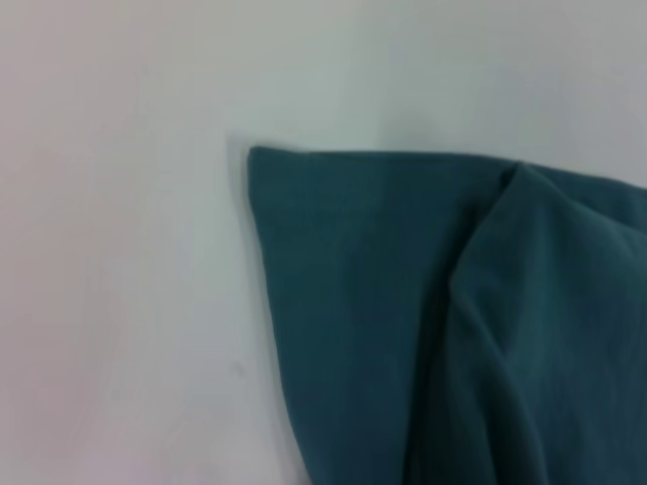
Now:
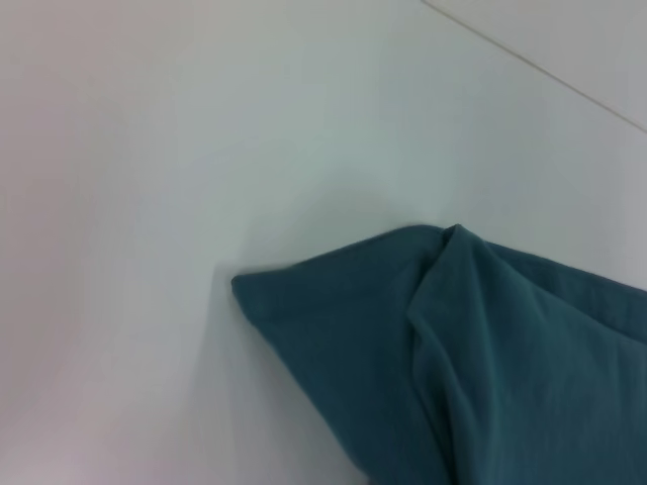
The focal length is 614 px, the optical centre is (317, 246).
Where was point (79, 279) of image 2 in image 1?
out of view
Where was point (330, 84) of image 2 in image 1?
out of view
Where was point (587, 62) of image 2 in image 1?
out of view
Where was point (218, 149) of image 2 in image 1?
out of view
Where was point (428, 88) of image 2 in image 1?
out of view
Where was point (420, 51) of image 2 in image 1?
out of view
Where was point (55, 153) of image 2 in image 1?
out of view
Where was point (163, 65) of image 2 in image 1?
out of view
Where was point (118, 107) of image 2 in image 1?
out of view
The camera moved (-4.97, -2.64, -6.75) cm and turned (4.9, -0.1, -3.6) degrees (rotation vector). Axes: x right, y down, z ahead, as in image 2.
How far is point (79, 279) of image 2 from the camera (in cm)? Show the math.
In image 1: out of view, so can't triangulate
Depth ≈ 21.9 cm
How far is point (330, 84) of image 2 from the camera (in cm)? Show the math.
In image 1: out of view, so can't triangulate
Depth ≈ 29.2 cm
